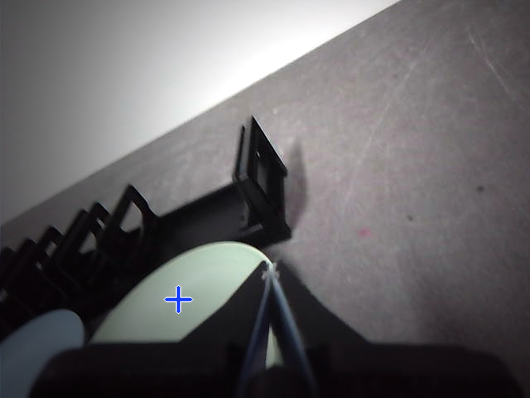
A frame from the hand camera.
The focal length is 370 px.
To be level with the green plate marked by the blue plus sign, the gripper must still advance 6 in.
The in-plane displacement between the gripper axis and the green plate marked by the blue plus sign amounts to 3 in left and 5 in down.
